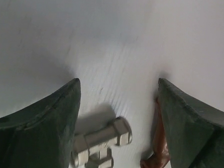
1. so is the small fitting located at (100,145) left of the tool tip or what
Yep.
